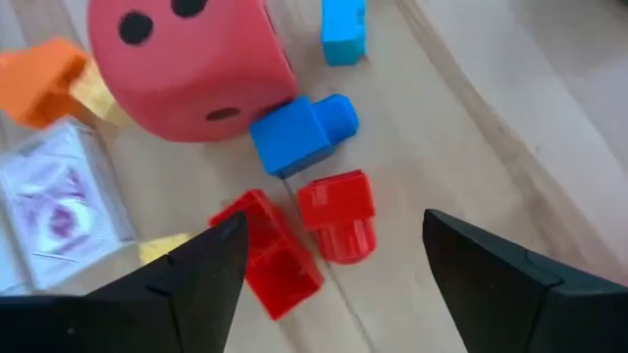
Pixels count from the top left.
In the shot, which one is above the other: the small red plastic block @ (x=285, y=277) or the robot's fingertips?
the robot's fingertips
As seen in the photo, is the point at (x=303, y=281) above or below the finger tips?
below
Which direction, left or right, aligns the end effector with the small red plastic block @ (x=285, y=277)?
left
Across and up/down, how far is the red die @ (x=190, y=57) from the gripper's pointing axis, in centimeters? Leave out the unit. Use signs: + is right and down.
(-6.3, -5.5)
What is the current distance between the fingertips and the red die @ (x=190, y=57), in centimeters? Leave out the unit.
9.7
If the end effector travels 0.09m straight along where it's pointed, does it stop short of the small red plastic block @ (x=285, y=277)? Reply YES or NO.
NO
